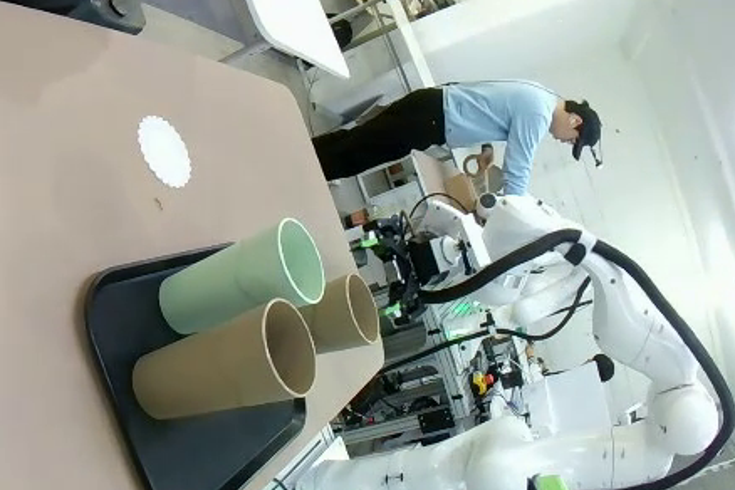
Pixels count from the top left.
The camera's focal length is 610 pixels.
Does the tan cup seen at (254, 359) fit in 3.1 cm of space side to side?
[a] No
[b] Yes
a
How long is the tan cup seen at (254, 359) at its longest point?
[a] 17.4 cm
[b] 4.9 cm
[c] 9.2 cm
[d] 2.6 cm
a
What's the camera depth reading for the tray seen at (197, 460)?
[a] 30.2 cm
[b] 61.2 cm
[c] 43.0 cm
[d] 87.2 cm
b
